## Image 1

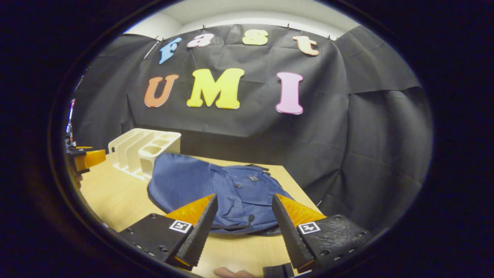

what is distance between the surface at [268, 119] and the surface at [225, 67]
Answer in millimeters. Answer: roughly 480 mm
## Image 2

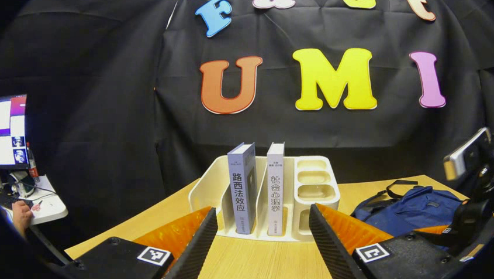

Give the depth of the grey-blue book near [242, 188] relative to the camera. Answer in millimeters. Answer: The camera is 376 mm from the grey-blue book near [242, 188].
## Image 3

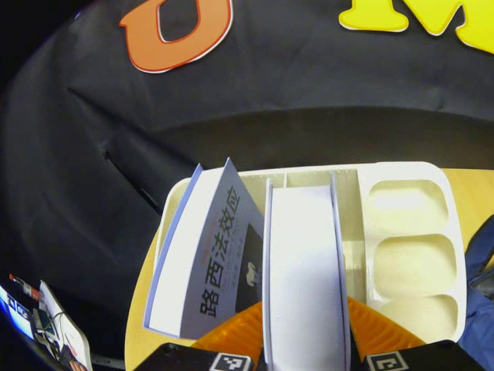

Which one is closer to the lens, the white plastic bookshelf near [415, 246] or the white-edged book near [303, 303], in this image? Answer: The white-edged book is closest.
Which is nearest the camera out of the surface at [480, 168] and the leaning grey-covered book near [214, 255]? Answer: Going with the leaning grey-covered book near [214, 255].
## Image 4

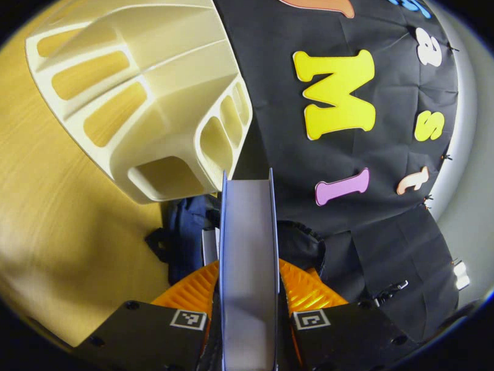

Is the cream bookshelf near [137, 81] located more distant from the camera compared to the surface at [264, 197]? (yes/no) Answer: yes
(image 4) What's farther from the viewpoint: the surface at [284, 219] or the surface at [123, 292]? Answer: That would be the surface at [284, 219].
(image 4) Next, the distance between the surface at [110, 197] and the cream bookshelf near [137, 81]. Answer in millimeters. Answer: Approximately 237 mm.
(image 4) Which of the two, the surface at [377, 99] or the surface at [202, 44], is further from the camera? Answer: The surface at [377, 99] is further away.
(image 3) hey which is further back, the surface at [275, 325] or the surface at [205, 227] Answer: Probably the surface at [205, 227].
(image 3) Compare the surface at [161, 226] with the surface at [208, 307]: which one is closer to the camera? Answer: The surface at [208, 307] is the nearer one.
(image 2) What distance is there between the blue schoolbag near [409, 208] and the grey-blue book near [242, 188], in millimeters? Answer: roughly 412 mm
